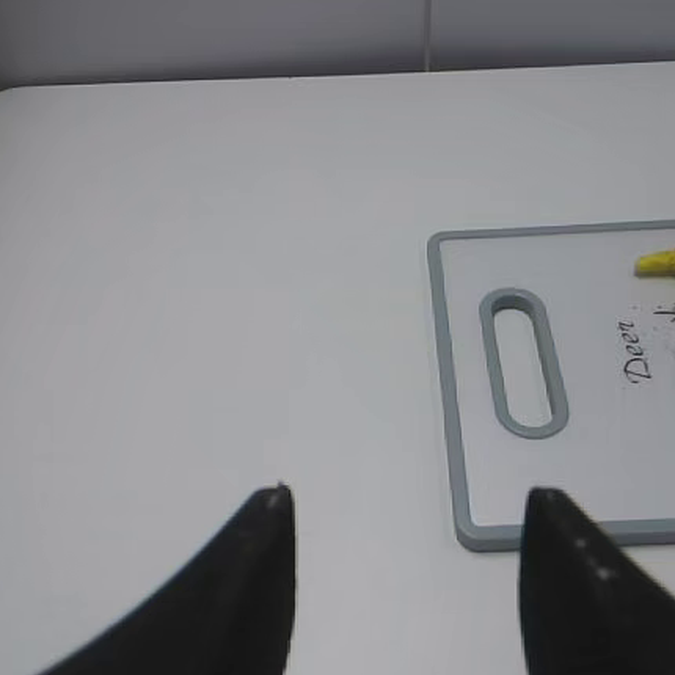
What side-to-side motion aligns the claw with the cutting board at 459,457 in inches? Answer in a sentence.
For the fingers to line up with the cutting board at 459,457, the hand should shift 1.2 inches right.
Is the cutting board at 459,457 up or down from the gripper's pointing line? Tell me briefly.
Move down.
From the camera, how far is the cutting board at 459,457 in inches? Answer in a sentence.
The cutting board at 459,457 is at a depth of 15.9 inches.
